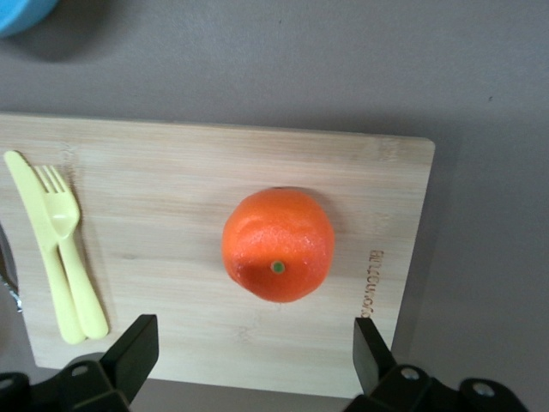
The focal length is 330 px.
(1) How far must you still advance to be level with the wooden cutting board at (x=159, y=186) in centimetres? Digits only.
Solution: 8.9
(2) Sideways and up-down adjustment to point the claw at the wooden cutting board at (x=159, y=186) in centimetres? Digits only. Positive means right and down.
Solution: [-7.7, -7.2]
(3) How deep is the orange at (x=279, y=239) relative to the fingertips, in the gripper's pointing direction in centimetres? Digits only.
Solution: 3.6
(4) sideways and vertical correction to aim the gripper at the orange at (x=279, y=239) in centimetres? Digits only. Positive means right and down.
Solution: [+1.1, -4.1]
